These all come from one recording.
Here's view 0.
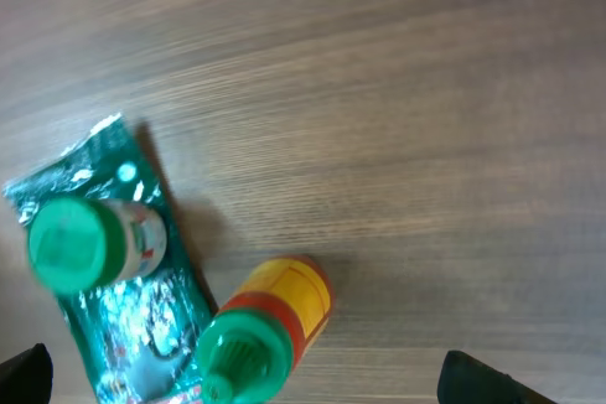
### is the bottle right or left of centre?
left

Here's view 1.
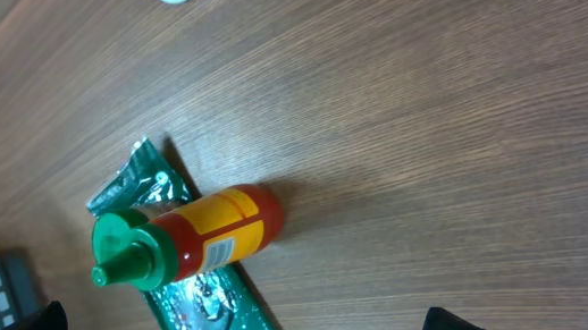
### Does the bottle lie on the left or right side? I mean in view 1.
left

